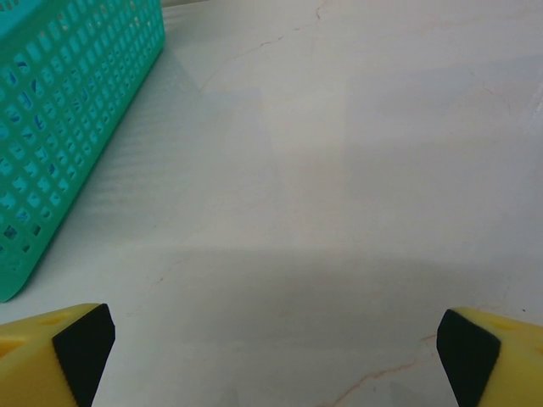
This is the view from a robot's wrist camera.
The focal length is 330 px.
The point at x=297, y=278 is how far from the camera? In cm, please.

16.3 centimetres

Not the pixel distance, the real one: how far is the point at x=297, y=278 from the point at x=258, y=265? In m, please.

0.021 metres

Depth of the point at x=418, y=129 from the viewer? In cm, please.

21.0 centimetres

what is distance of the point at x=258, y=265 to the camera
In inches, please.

6.7 inches

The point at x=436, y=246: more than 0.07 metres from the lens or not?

yes

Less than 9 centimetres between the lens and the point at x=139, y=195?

no

